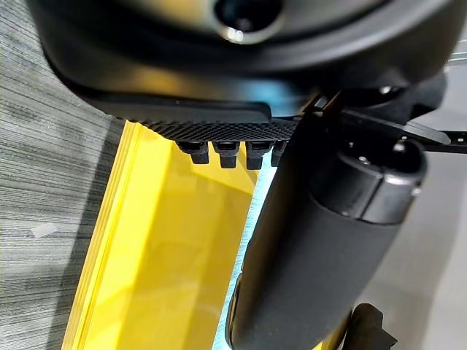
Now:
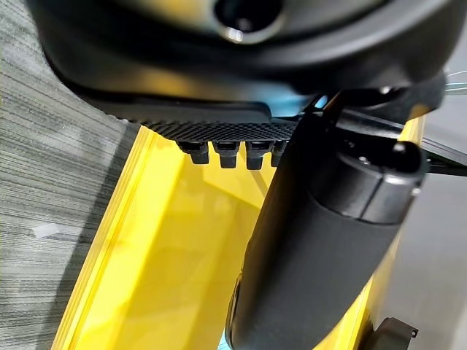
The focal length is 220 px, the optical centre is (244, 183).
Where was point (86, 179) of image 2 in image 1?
[77, 177]
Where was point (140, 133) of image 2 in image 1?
[126, 127]
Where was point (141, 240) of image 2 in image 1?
[138, 232]
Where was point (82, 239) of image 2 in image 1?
[79, 235]
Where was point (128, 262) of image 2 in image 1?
[128, 253]
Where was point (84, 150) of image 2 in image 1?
[71, 149]
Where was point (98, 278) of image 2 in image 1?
[101, 270]
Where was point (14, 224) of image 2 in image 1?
[12, 226]
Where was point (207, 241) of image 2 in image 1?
[202, 228]
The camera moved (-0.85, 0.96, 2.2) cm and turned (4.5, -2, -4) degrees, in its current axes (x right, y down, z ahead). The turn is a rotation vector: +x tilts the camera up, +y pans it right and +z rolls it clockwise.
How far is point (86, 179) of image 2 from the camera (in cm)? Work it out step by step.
Same point in image 1: (77, 177)
Lens distortion: small
With the camera's turn undone = (77, 177) rotated by (-4.5, 2, 4) degrees = (89, 183)
Parallax in y = 183 - 179 = 4 px, too small to triangulate
Depth by eye: about 48.2 cm
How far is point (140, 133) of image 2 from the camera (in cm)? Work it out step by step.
Same point in image 1: (126, 127)
Lens distortion: small
With the camera's turn undone = (126, 127) rotated by (-4.5, 2, 4) degrees = (141, 138)
Parallax in y = 138 - 133 = 5 px, too small to triangulate
Depth by eye: about 40.8 cm
